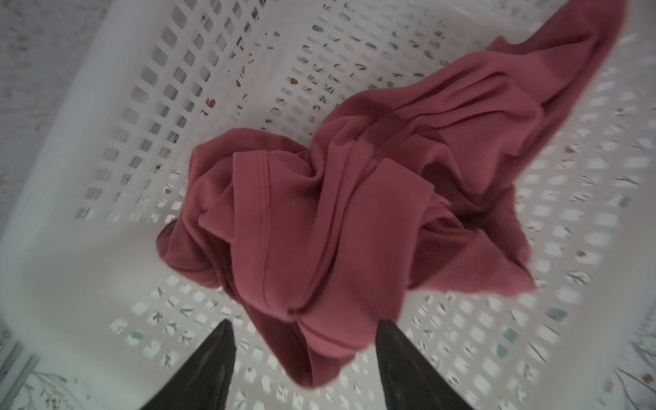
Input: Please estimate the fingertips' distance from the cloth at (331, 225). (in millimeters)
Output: 49 millimeters.
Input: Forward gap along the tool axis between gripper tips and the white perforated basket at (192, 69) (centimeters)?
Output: 9.5 centimeters.
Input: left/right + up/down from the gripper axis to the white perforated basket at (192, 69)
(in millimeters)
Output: 69 millimeters to the left, 93 millimeters up.
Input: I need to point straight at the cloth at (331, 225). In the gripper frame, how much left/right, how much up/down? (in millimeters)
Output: 11 millimeters to the right, 24 millimeters up.
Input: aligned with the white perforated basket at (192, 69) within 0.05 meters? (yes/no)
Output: No.
